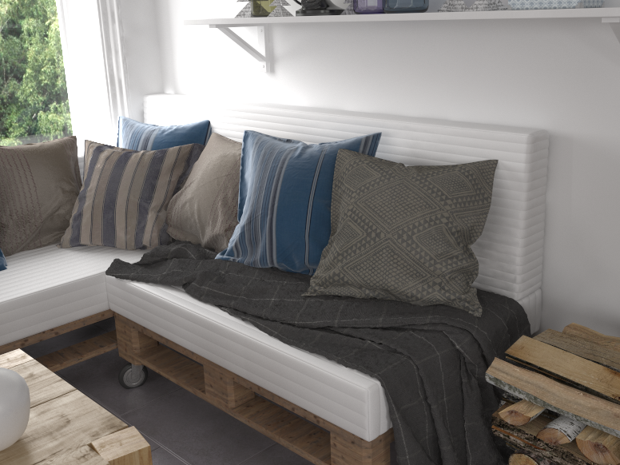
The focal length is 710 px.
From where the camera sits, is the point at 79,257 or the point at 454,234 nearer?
the point at 454,234

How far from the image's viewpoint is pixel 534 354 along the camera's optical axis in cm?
173

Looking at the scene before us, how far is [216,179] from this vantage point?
2520 millimetres

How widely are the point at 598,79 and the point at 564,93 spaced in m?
0.11

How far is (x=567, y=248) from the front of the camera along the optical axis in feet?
6.76

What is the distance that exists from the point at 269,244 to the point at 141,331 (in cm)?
54

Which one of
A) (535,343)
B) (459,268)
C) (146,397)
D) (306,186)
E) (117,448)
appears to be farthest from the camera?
(146,397)

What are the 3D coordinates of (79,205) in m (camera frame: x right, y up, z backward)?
(-0.87, 0.10, -2.71)

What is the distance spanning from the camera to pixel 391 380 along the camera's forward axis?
1.67m

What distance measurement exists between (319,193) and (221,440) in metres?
0.82

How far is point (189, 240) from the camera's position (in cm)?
259

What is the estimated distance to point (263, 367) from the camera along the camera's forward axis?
1892 mm

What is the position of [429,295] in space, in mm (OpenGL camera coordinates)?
(319, -167, -1888)

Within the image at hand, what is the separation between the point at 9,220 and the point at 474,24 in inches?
70.6

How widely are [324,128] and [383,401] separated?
114 centimetres

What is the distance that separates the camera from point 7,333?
7.41 feet

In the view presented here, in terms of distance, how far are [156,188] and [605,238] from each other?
1.58 meters

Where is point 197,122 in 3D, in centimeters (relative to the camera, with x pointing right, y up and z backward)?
(-47, 46, -299)

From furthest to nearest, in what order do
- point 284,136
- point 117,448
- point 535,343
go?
point 284,136 → point 535,343 → point 117,448

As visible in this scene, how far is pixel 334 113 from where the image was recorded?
2479 millimetres

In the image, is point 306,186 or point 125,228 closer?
point 306,186

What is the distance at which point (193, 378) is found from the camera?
89.6 inches

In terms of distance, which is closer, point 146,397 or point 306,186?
point 306,186
